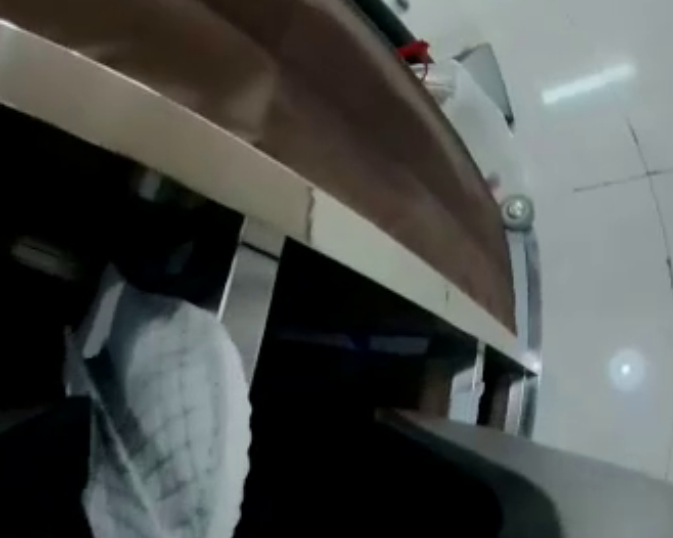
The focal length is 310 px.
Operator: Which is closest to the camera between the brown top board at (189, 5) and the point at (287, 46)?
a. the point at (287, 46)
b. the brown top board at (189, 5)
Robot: b. the brown top board at (189, 5)
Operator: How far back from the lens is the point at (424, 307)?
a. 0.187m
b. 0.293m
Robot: a. 0.187m
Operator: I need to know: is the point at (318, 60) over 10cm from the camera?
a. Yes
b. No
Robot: a. Yes
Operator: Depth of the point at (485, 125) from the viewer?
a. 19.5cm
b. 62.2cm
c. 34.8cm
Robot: b. 62.2cm
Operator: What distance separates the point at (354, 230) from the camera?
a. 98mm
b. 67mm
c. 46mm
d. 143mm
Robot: d. 143mm
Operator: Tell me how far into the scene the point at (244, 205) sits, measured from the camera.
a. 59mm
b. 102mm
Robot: b. 102mm
